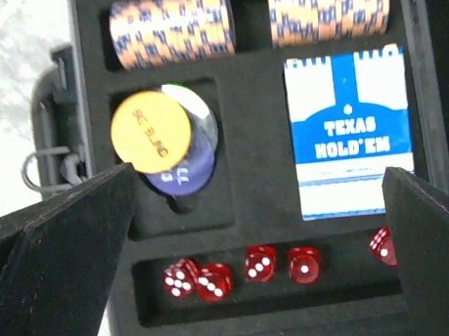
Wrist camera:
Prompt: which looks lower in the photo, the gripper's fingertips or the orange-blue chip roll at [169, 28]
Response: the gripper's fingertips

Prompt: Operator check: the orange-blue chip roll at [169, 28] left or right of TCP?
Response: left

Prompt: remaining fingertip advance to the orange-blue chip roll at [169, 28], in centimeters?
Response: 11.4 cm

